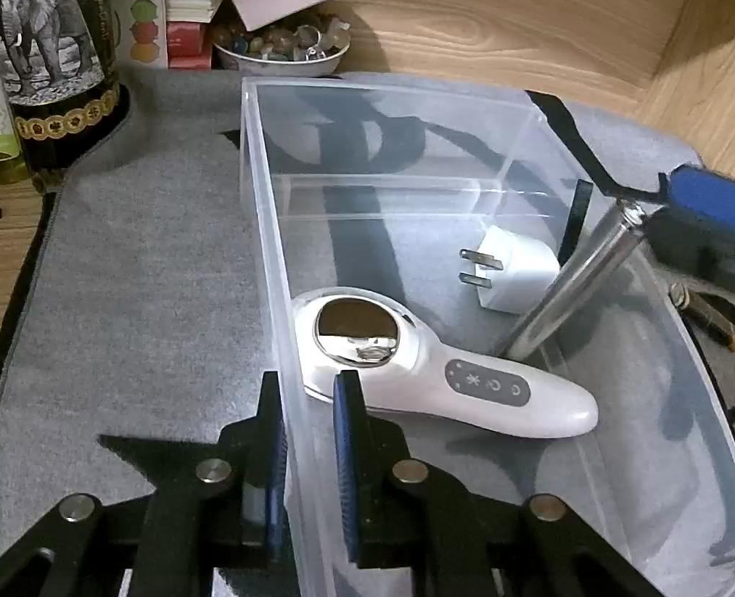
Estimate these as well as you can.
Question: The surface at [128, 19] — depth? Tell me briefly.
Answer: Roughly 209 millimeters.

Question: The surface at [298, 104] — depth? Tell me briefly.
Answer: Roughly 189 millimeters.

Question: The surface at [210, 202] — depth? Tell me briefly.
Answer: Roughly 225 millimeters.

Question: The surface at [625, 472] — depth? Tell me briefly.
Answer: Roughly 187 millimeters.

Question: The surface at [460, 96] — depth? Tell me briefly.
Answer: Roughly 207 millimeters.

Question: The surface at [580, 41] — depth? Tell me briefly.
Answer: Roughly 394 millimeters.

